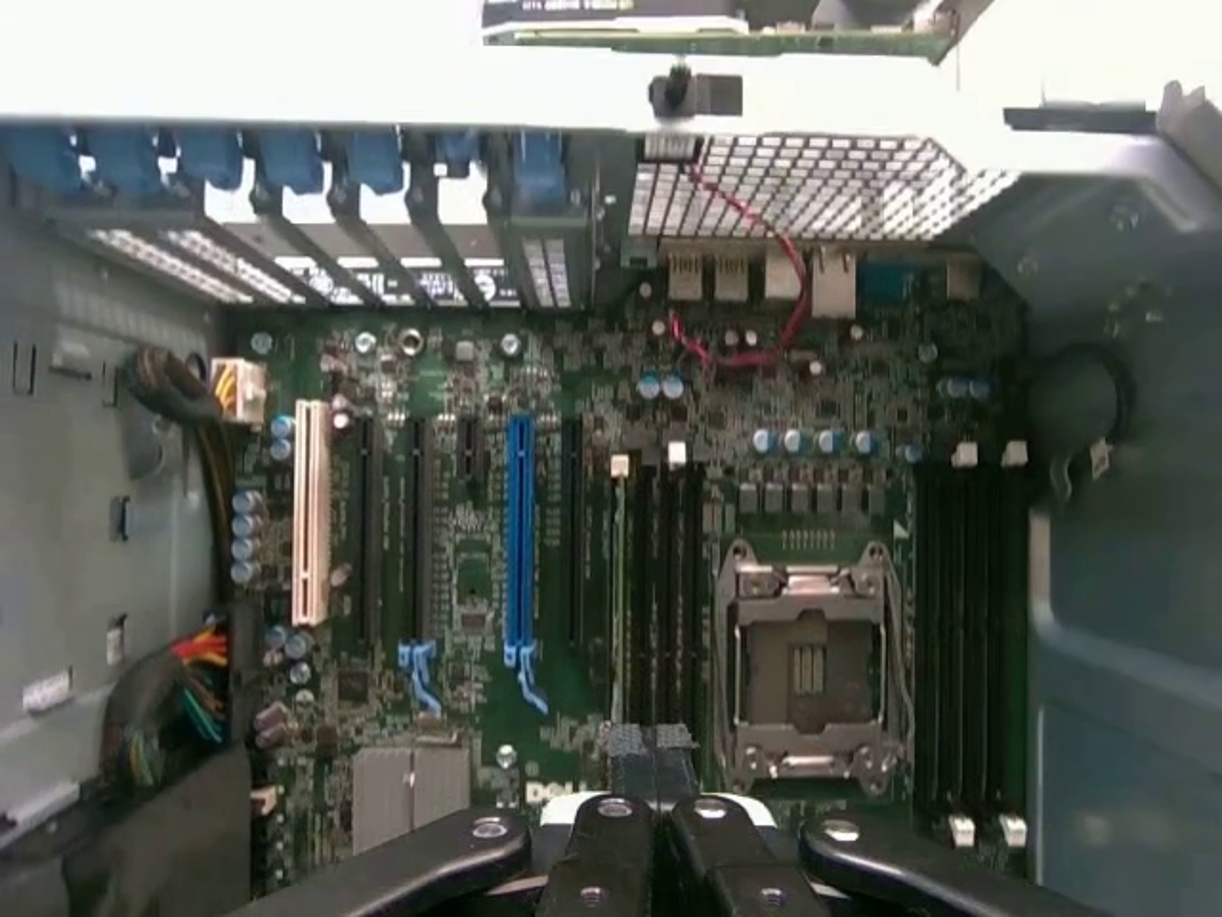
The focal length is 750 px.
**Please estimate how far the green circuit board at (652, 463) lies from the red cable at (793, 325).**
3.3 inches

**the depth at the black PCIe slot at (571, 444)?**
11.8 inches

